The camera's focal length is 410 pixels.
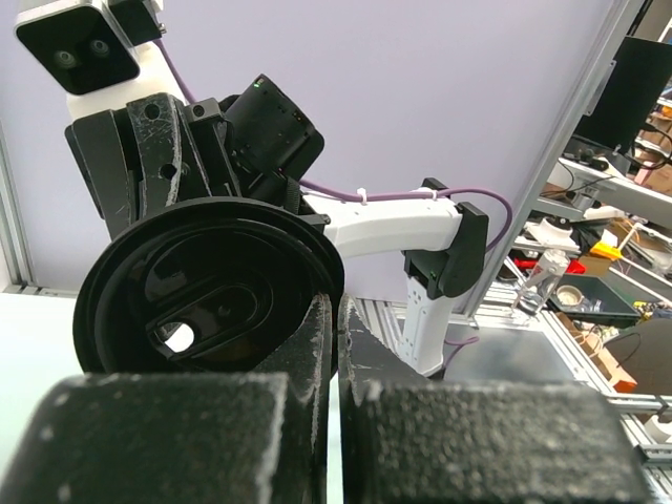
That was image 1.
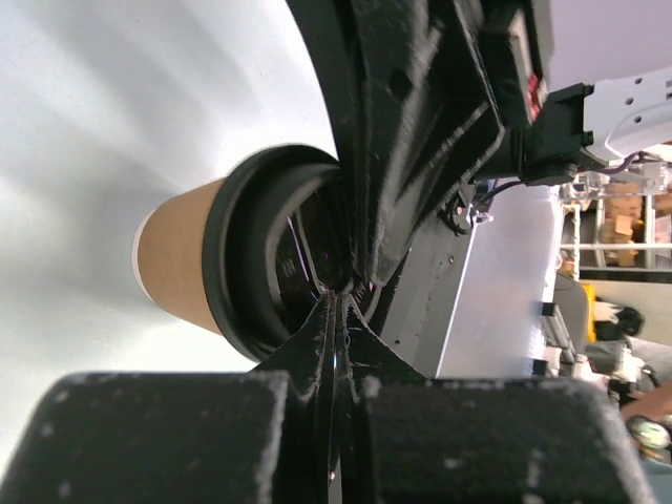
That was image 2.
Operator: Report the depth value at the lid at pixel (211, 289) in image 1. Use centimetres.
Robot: 14.7
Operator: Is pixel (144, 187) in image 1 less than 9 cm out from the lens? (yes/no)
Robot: No.
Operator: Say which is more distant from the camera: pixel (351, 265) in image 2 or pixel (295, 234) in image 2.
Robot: pixel (351, 265) in image 2
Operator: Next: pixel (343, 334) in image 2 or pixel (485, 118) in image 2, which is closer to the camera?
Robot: pixel (343, 334) in image 2
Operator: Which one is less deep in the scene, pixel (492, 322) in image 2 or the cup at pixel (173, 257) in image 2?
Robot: cup at pixel (173, 257) in image 2
